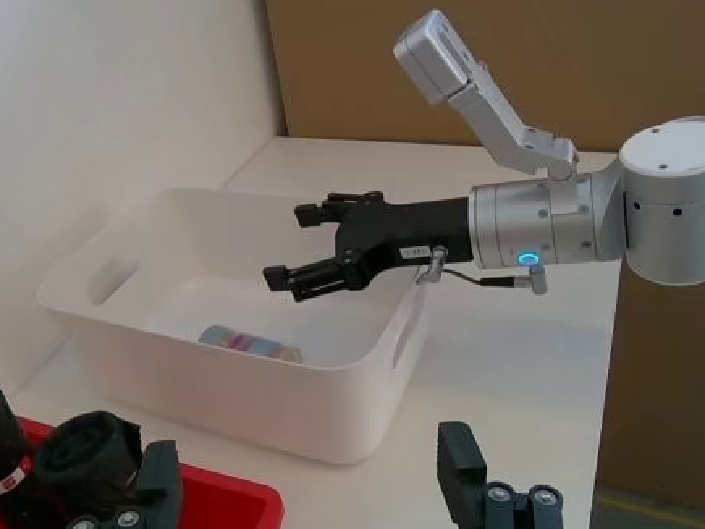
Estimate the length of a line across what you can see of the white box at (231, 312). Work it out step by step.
True size ≈ 21.6 cm
Endpoints: (199, 424), (266, 196)
Size in pixels = √((266 - 199)² + (424 - 196)²) = 238 px
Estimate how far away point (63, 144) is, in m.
0.63
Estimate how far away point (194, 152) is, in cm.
81.7
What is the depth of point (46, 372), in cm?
62.0
